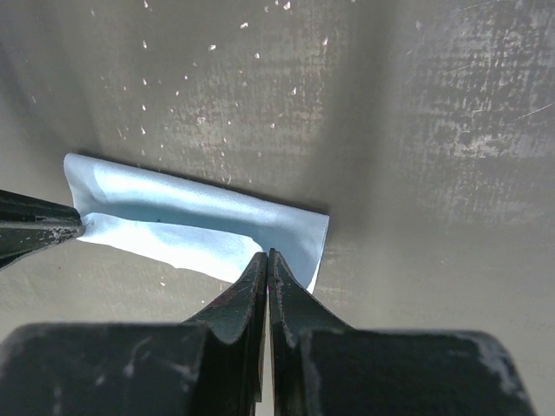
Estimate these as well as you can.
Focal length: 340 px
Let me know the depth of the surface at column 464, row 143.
Roughly 12cm
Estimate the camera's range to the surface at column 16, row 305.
Roughly 30cm
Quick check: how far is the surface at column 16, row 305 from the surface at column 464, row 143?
Roughly 37cm
